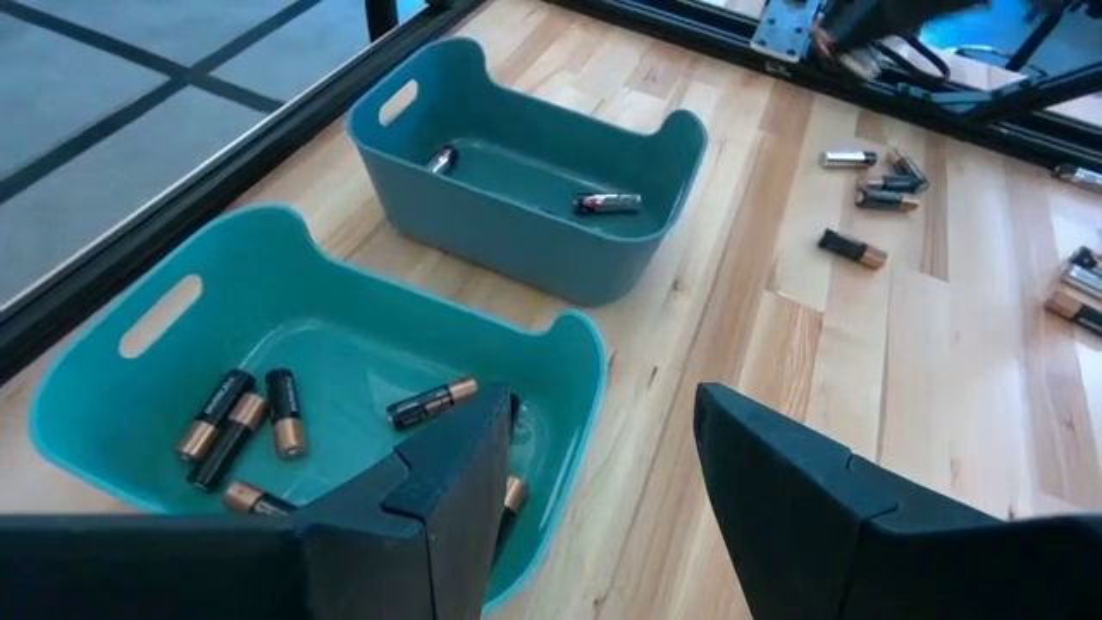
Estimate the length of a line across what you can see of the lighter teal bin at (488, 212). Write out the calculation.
True size ≈ 22.2 cm
Edges: (359, 102), (672, 223)
Size in the image = √((672 − 359)² + (223 − 102)²) = 336 px
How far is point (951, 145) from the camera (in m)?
0.531
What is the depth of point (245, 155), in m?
0.387
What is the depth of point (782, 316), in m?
0.380
